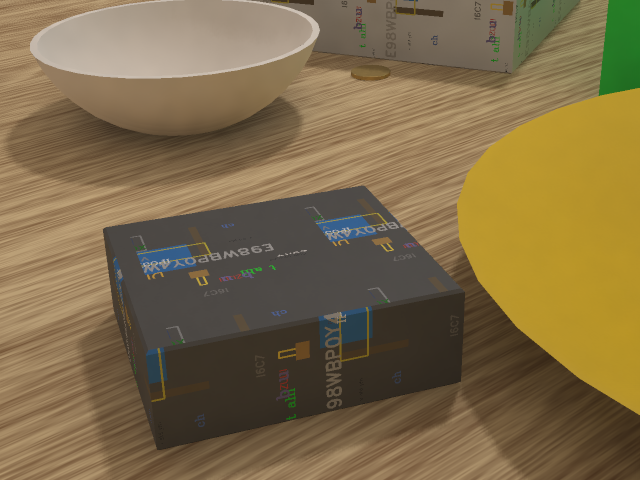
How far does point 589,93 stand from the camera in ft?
1.515

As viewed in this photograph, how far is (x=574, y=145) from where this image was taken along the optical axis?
0.357 metres

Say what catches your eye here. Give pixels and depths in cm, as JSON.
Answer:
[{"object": "coin", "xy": [370, 72], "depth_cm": 49.0}]

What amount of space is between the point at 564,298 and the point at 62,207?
0.186 metres

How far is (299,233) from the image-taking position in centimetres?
28.0

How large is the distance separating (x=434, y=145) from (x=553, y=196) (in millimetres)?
90

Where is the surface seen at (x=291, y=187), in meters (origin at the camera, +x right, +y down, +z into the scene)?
(-0.011, -0.019, 0.377)

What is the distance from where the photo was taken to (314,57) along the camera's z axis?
521 mm

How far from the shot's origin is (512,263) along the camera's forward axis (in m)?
0.279

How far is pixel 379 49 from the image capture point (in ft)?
1.681

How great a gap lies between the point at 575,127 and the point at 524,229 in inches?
3.08

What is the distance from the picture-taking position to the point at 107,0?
2.095 ft

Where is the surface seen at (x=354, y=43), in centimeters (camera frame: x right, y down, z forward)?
(1.7, -9.9, 51.7)

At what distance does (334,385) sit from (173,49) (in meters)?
0.276

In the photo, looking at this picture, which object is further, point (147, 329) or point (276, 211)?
point (276, 211)

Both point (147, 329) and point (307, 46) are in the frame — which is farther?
point (307, 46)

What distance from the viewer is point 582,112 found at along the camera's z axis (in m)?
0.373

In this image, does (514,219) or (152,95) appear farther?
(152,95)
